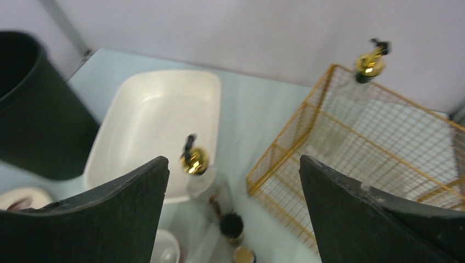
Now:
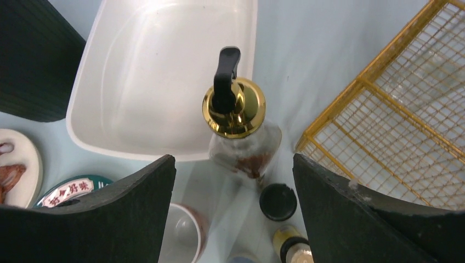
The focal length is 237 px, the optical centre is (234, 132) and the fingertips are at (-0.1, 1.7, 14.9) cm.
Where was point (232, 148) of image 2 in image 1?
[196, 182]
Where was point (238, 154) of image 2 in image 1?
[200, 186]
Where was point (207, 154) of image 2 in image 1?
[187, 197]
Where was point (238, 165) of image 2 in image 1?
[201, 194]
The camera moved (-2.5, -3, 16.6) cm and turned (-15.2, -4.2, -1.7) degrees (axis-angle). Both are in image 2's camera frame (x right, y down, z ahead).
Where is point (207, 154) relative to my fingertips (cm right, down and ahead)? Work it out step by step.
Match in image 1: (187, 197)
Lens distortion: small
With the camera's turn undone = (187, 197) rotated by (15.2, 4.2, 1.7) degrees = (205, 131)
Parallax in y = 131 - 154 = -23 px
Pixels from centre = 131 - 132 = -1 px
Depth = (focal length × move down - pixels from centre × move ahead) / parallax = (237 × (-3) - (-1) × 16.6) / (-23) = (-711 - (-16.6)) / (-23) = -694.4 / (-23) = 30.2 cm
Right of the camera = (x - centre x) × depth / focal length = (207 - 234) × 30.2 / 237 = -3.4 cm
Down from the camera = (y - centre y) × depth / focal length = (154 - 132) × 30.2 / 237 = 2.8 cm
Offset = (right, down, depth) - fingertips = (-3.4, 2.8, 30.2) - (-0.1, 1.7, 14.9) = (-3.3, 1.1, 15.3) cm
Would the fingertips close on that exact spot? no
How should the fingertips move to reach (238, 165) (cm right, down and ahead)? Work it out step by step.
Match in image 1: (201, 194)
Lens distortion: small
With the camera's turn undone = (201, 194) rotated by (15.2, 4.2, 1.7) degrees = (219, 129)
Parallax in y = 129 - 165 = -36 px
Pixels from centre = 129 - 132 = -3 px
Depth = (focal length × move down - pixels from centre × move ahead) / parallax = (237 × (-3) - (-3) × 16.6) / (-36) = (-711 - (-49.8)) / (-36) = -661.2 / (-36) = 18.4 cm
Right of the camera = (x - centre x) × depth / focal length = (238 - 234) × 18.4 / 237 = 0.3 cm
Down from the camera = (y - centre y) × depth / focal length = (165 - 132) × 18.4 / 237 = 2.6 cm
Offset = (right, down, depth) - fingertips = (0.3, 2.6, 18.4) - (-0.1, 1.7, 14.9) = (0.4, 0.9, 3.5) cm
Would the fingertips close on that exact spot? no
